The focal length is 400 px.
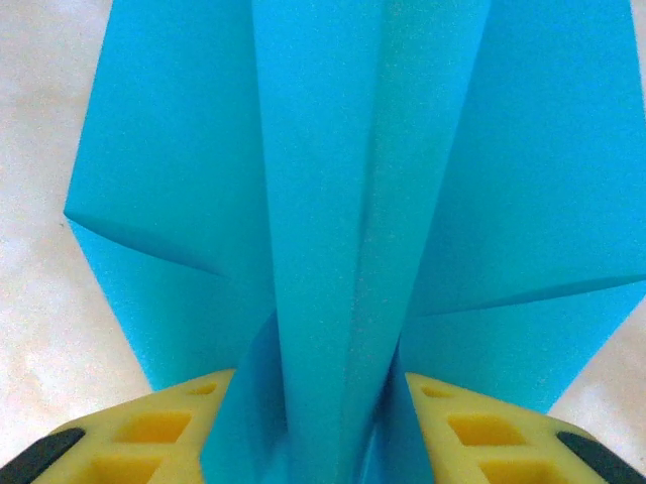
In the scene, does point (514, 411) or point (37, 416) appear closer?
point (514, 411)

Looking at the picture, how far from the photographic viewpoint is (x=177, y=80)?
82mm

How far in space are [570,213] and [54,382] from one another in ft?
0.402

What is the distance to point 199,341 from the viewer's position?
0.285 ft

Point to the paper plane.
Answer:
(323, 202)

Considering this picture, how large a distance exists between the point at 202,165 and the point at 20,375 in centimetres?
6.9

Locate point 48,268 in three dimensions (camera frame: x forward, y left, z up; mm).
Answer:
(93, 63, -6)

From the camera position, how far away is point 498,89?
0.251ft

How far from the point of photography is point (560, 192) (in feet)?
0.257

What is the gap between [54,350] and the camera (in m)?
0.095

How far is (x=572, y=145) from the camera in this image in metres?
0.077

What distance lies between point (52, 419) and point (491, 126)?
0.396 ft

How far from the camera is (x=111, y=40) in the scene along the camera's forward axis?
3.28 inches

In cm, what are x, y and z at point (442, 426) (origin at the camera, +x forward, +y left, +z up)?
(6.5, -2.1, -3.0)

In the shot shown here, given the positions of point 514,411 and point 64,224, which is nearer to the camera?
point 514,411

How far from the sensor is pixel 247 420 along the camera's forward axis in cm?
8.2

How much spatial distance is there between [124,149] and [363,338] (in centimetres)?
6.4
